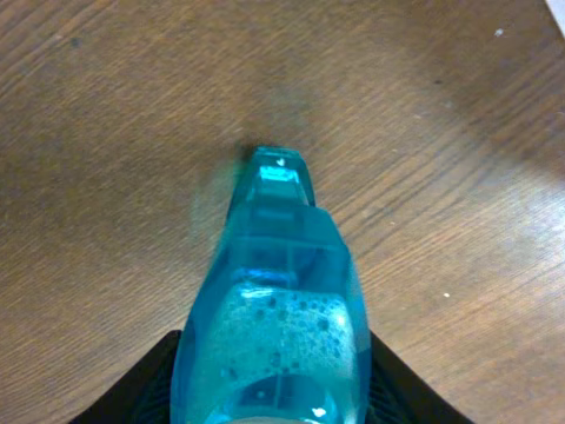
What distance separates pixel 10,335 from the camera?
about 219 millimeters
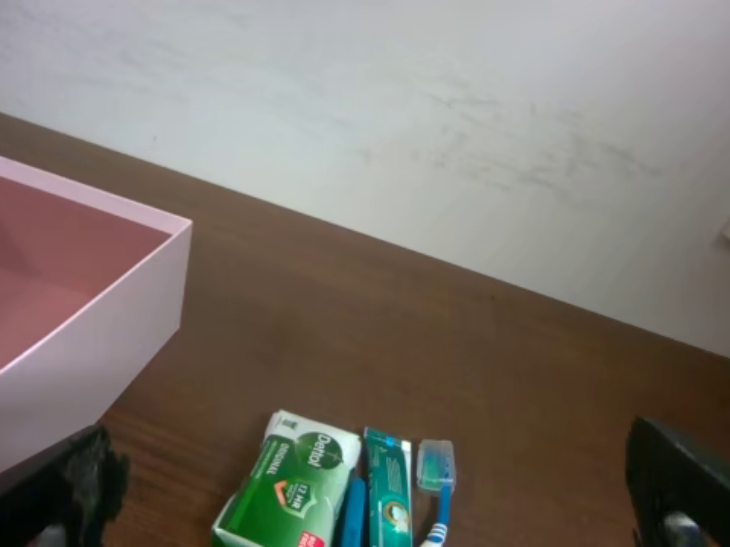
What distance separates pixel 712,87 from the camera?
about 519 millimeters
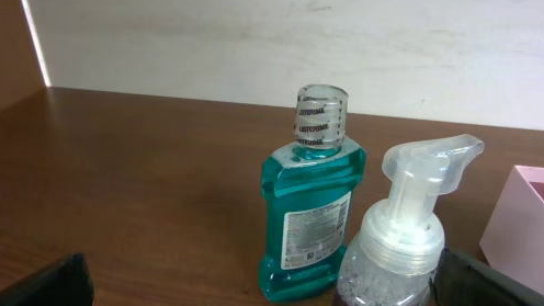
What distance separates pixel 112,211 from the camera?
about 382 millimeters
